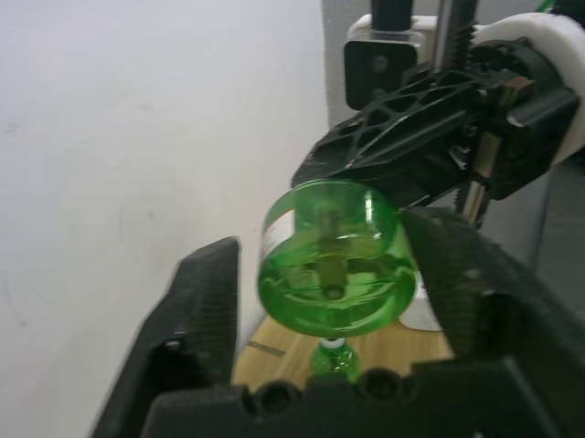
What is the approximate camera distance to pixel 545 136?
0.12 metres

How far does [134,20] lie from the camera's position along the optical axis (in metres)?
0.23

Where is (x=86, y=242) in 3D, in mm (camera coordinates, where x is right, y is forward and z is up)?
(-123, 213, -14)

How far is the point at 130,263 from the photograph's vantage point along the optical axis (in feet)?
0.81

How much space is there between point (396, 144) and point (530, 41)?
7.2cm

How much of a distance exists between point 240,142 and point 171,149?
111 mm

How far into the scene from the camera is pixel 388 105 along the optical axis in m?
0.12

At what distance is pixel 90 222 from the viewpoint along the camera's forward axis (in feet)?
0.70

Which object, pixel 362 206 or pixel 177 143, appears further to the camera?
pixel 177 143

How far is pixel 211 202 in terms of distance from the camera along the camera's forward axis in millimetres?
333

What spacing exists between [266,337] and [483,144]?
0.33 meters

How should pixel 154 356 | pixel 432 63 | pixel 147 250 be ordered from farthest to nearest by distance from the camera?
pixel 147 250 → pixel 432 63 → pixel 154 356

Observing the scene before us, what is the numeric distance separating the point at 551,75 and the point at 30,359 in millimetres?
266

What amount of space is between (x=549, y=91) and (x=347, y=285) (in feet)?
0.31

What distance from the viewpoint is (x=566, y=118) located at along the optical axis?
0.12 meters

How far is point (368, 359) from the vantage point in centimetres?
35.7

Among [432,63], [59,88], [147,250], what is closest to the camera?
[432,63]

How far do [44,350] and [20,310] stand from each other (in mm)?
29

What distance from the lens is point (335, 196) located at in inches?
4.09

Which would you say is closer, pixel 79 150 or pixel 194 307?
pixel 194 307

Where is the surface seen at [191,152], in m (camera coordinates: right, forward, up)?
(-0.085, 0.299, 0.054)

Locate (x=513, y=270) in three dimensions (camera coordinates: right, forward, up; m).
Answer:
(0.043, 0.071, -0.010)

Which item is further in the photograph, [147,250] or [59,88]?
[147,250]
